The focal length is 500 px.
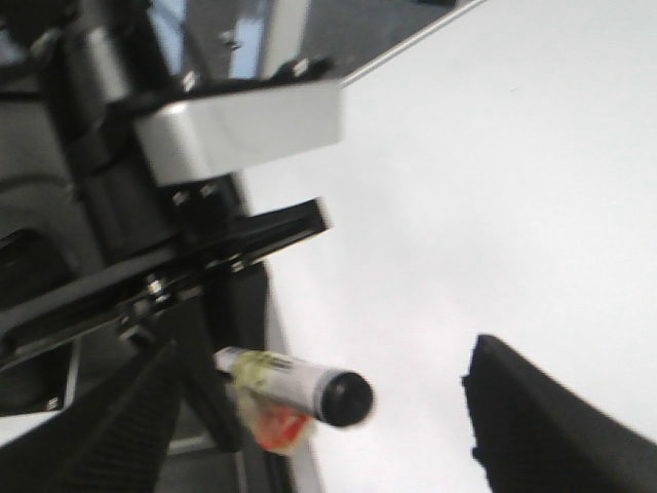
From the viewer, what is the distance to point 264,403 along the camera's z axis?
7.94 inches

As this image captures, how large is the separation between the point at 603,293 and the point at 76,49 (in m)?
0.344

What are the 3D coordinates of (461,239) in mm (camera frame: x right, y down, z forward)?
(109, 3, 425)

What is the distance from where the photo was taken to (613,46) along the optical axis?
46.3cm

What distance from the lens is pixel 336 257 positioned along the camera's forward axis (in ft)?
1.559

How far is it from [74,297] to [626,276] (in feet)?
1.117

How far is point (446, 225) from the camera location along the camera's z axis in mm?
440

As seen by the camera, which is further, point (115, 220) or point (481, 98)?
point (481, 98)

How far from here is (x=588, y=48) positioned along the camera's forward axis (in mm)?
476

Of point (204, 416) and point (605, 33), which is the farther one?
point (605, 33)

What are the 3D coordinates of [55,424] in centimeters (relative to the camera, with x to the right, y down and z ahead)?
(-4.2, 2.9, 7.8)

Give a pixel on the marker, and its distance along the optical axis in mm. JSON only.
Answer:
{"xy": [293, 383], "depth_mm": 177}

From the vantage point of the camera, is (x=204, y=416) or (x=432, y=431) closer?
(x=204, y=416)

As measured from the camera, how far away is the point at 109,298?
0.627 ft

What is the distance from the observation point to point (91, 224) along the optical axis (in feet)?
0.705

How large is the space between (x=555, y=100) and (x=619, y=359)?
25.0 cm

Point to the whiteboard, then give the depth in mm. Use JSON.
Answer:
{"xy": [493, 185], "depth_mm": 443}

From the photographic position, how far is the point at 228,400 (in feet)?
0.703

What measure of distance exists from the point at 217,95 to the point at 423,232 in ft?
1.047
